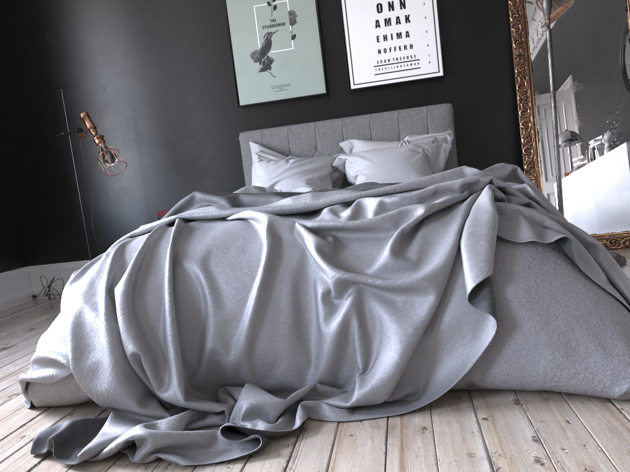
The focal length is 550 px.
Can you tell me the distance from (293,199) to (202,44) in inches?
112

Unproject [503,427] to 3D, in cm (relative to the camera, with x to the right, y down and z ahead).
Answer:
(56, 54, 163)

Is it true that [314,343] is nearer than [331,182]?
Yes

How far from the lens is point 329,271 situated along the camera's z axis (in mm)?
1928

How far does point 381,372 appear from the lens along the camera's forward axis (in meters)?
1.82

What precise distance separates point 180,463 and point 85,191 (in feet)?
13.4

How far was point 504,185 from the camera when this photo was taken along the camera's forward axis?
213 cm

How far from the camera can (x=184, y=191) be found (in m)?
4.96

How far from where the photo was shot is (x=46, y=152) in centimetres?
511

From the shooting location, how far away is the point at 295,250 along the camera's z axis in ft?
6.88

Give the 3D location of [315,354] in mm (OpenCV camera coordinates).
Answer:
(1, 388, 1968)

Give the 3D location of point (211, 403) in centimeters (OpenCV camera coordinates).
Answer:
(-35, 53, 186)

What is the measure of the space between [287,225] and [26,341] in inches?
92.8

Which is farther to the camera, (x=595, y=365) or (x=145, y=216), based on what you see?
(x=145, y=216)

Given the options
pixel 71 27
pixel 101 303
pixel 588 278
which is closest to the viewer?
pixel 588 278

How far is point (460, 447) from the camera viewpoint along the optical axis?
60.8 inches

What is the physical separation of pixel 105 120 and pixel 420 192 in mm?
3795

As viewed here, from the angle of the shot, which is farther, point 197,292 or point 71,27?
point 71,27

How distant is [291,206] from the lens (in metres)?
2.36

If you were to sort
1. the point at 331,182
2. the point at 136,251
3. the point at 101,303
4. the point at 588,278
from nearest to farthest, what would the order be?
the point at 588,278
the point at 101,303
the point at 136,251
the point at 331,182

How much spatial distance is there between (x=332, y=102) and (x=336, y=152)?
467 millimetres

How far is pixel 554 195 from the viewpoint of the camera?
431 centimetres

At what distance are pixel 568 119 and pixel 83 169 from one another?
423 cm
